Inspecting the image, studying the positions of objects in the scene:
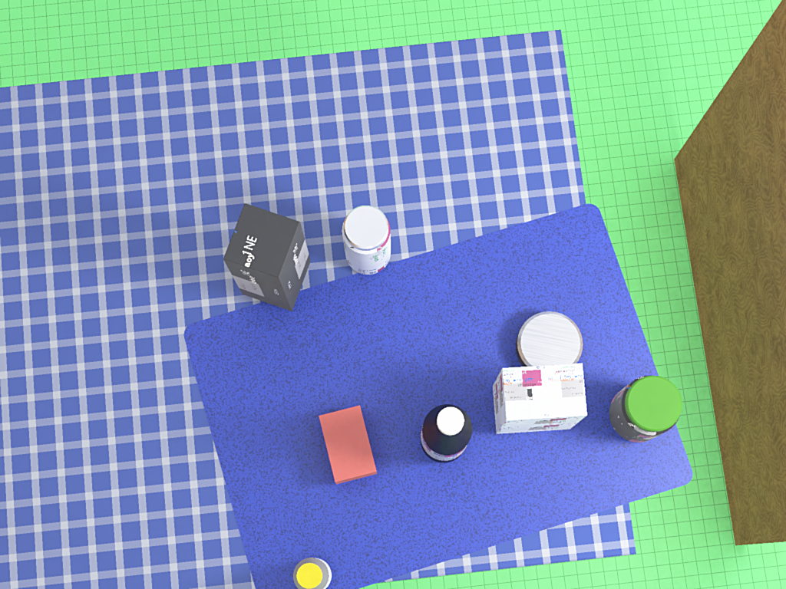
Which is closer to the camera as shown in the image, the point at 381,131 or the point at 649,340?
the point at 381,131

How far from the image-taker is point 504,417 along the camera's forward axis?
5.274 ft

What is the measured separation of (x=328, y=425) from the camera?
5.589ft

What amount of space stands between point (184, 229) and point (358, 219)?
0.280 m

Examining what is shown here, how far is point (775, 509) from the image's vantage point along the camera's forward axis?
216.4 cm

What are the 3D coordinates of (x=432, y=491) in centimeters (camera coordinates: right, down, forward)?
(5.1, 25.6, 172.9)

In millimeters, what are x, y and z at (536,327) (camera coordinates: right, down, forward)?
(186, 42, 1737)

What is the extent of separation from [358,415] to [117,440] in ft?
1.045

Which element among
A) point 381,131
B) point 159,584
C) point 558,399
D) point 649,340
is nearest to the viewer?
point 558,399

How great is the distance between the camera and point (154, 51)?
103.86 inches

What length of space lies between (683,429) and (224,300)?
106.8cm

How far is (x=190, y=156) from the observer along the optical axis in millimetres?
1822

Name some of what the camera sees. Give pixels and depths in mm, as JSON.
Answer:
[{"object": "jar", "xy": [367, 239], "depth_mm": 1650}]

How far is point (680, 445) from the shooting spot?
174.0cm

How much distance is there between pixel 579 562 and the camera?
2437 mm

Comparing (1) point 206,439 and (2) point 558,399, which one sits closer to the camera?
(2) point 558,399

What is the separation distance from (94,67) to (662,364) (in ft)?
4.080

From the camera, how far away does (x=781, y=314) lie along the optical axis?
2.026 meters
